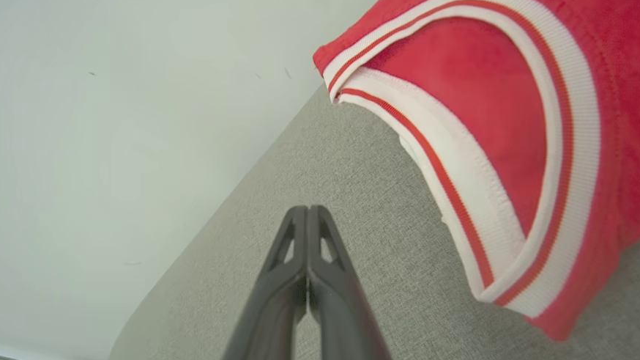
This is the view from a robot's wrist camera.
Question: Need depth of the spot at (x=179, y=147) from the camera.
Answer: roughly 63.5 cm

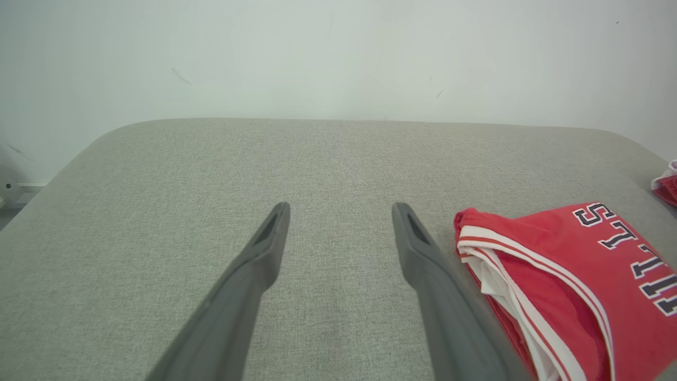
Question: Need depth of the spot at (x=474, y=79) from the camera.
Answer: roughly 58.3 cm

